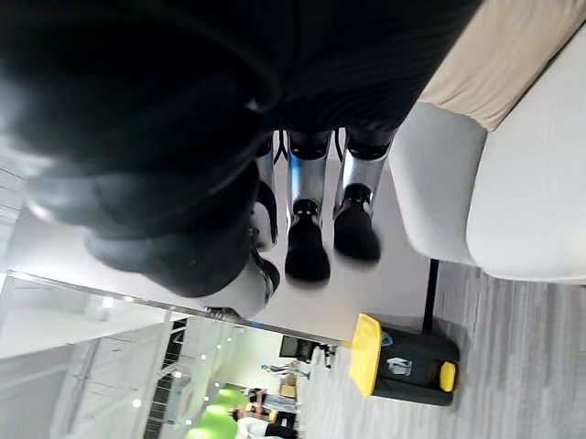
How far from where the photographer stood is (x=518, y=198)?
57.6 centimetres

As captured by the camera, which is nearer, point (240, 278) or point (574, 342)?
point (240, 278)

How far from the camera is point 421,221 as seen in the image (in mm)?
823

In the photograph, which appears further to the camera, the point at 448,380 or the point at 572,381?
the point at 448,380

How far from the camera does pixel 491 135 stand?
726 mm

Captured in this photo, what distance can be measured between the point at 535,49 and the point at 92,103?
796mm

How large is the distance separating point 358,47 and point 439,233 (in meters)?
0.873

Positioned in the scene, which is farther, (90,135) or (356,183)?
(356,183)

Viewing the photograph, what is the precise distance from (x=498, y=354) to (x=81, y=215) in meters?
1.388

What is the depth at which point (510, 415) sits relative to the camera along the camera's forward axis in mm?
916

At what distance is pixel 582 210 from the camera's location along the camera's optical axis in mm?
427

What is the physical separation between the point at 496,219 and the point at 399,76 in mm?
739

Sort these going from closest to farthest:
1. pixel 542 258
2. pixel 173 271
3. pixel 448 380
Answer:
pixel 173 271 < pixel 542 258 < pixel 448 380

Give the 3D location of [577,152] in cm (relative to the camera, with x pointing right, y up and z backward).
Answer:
(49.0, 13.2, -45.2)

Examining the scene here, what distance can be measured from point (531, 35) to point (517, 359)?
3.243 ft

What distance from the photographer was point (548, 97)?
53.9 centimetres

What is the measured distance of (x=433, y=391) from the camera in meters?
1.249

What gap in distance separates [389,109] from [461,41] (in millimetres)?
730

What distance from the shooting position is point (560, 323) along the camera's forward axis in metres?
0.821

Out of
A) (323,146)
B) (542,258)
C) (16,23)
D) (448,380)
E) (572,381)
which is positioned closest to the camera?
(16,23)

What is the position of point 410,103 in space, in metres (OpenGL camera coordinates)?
(0.033, 0.034, -0.074)

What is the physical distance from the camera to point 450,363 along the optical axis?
127.1cm

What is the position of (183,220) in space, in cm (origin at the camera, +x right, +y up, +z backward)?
(-2.1, 0.2, -5.7)
